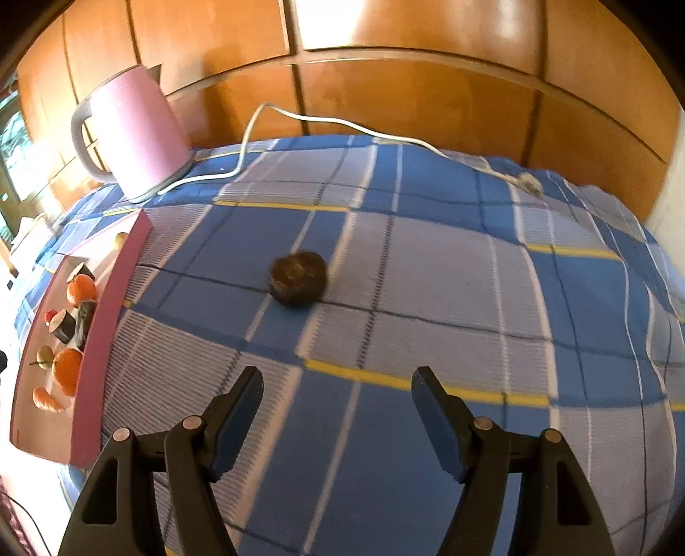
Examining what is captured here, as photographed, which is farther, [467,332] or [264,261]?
[264,261]

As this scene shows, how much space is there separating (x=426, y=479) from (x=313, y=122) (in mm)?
479

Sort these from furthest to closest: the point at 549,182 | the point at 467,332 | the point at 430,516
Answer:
the point at 549,182
the point at 467,332
the point at 430,516

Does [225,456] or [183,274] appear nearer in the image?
[225,456]

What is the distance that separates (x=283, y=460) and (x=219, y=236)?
206 mm

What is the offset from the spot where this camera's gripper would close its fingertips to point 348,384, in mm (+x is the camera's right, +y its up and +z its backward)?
(5, -11, -13)

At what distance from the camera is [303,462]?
11.5 centimetres

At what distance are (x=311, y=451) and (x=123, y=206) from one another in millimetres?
503

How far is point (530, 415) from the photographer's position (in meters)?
0.115

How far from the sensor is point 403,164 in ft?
0.915

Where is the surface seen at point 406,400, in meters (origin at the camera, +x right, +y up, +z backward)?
(0.038, -0.056, -0.134)

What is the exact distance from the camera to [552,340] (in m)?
0.143

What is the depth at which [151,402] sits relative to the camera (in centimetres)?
13.4

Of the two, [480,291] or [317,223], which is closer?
[480,291]

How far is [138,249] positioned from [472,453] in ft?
1.079

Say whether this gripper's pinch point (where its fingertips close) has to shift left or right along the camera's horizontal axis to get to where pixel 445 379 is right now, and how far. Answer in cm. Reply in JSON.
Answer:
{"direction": "right", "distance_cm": 6.1}

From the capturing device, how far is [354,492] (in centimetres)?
10.4

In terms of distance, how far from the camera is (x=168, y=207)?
287 mm

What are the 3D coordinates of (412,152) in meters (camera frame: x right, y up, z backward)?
(0.092, 0.181, -0.280)

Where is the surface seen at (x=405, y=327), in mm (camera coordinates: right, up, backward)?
(44, -18, -163)

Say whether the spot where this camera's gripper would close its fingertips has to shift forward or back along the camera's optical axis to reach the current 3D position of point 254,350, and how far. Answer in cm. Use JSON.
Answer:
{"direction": "forward", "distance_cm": 3.0}

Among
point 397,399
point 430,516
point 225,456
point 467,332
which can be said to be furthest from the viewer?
point 467,332

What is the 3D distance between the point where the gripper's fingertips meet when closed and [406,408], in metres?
0.043

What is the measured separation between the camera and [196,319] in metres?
0.176

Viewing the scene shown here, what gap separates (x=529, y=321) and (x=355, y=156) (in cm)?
27.9

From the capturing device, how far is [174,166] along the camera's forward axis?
1.073ft

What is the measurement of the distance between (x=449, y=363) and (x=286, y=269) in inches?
4.72
